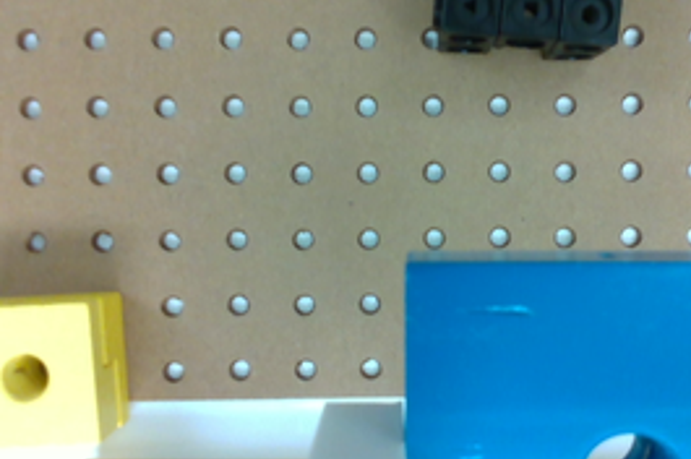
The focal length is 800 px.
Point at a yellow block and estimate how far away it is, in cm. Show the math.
Position in the image: (61, 342)
Edge pixels: (63, 296), (63, 442)
Size in the image = 442 - 296 = 146 px
Physical size ≈ 5.1 cm
Depth = focal length × physical size / size in the image = 800 × 5.1 / 146 = 27.9 cm
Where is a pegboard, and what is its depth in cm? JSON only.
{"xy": [129, 149], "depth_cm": 30.4}
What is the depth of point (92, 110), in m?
0.30
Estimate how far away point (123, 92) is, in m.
0.30
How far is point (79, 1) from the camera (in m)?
0.30
